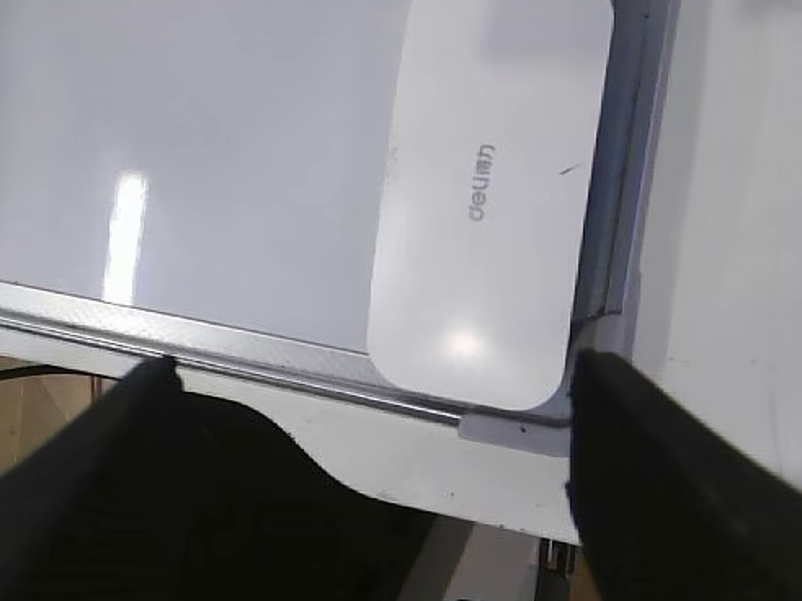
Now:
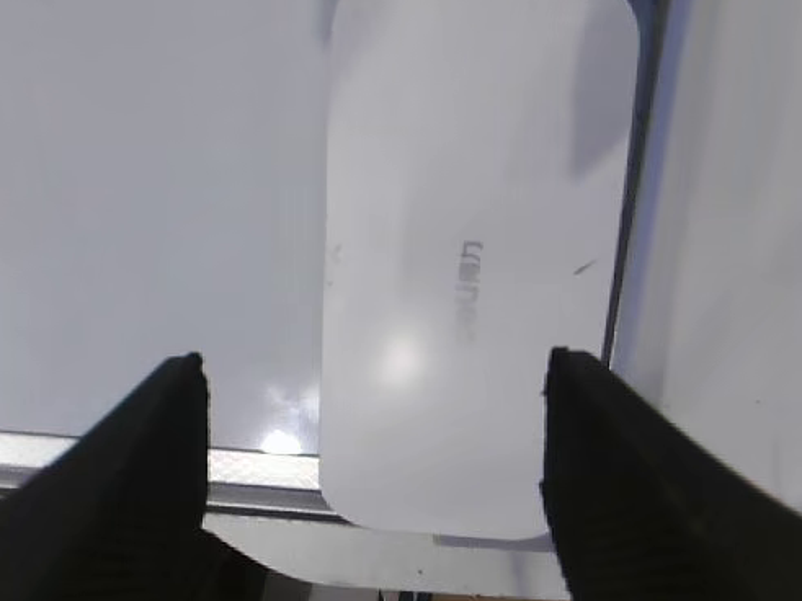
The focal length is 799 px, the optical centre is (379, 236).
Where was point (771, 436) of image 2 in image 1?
[767, 397]
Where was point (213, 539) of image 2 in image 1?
[290, 447]
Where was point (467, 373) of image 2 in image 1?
[479, 250]
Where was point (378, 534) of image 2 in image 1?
[420, 452]
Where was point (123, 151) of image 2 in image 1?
[274, 113]
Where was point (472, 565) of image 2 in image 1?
[497, 495]
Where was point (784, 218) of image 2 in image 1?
[766, 196]
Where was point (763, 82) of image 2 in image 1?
[741, 86]
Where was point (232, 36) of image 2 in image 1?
[355, 38]
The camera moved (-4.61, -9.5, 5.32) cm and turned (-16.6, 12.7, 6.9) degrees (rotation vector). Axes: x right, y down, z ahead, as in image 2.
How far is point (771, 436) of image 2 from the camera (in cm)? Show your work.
In image 1: (767, 397)
Lens distortion: small
Corrected for the turn = (767, 397) rotated by (16.6, -12.7, -6.9) degrees = (565, 126)
Disparity in y = 126 − 436 = -310 px
Pixels from centre = 126 − 236 = -110 px
Depth = (focal length × move down − pixels from centre × move ahead) / disparity = (799 × (-9.5) − (-110) × 5.32) / (-310) = (-7590.5 − (-585.2)) / (-310) = -7005.3 / (-310) = 22.6 cm
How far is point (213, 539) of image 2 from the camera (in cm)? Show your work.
In image 1: (290, 447)
Lens distortion: small
Corrected for the turn = (290, 447) rotated by (16.6, -12.7, -6.9) degrees = (122, 235)
Disparity in y = 235 − 539 = -304 px
Pixels from centre = 235 − 236 = -1 px
Depth = (focal length × move down − pixels from centre × move ahead) / disparity = (799 × (-9.5) − (-1) × 5.32) / (-304) = (-7590.5 − (-5.32)) / (-304) = -7585.18 / (-304) = 25.0 cm
